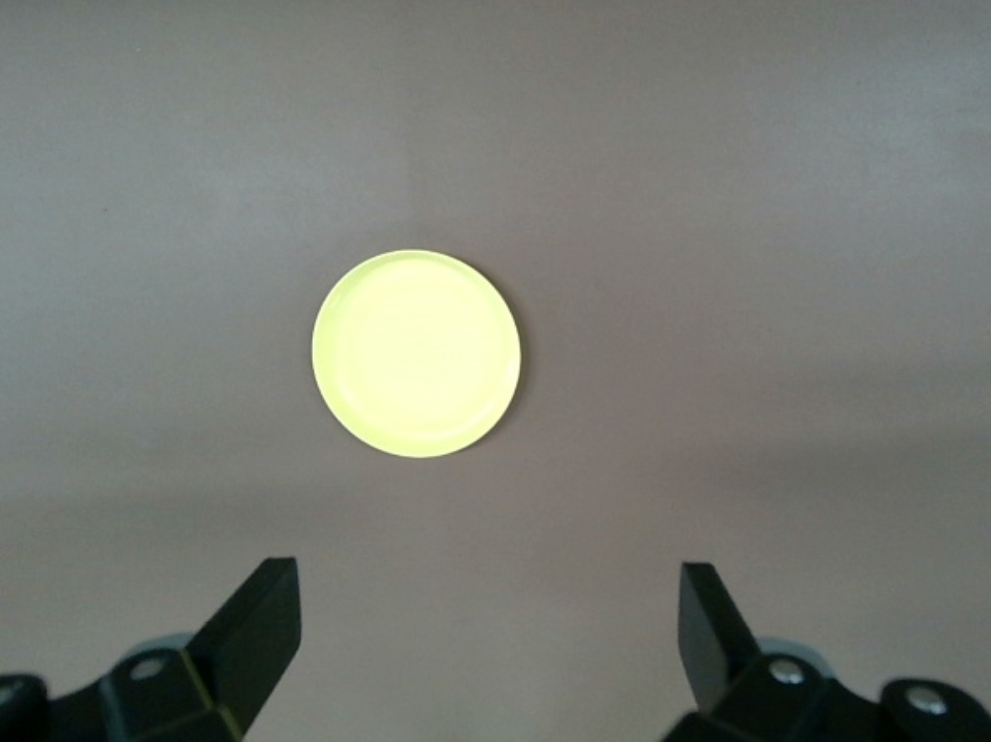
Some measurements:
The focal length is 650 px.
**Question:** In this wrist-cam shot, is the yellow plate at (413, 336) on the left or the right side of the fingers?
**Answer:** left

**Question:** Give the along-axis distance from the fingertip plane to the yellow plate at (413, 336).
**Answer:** 41.4cm

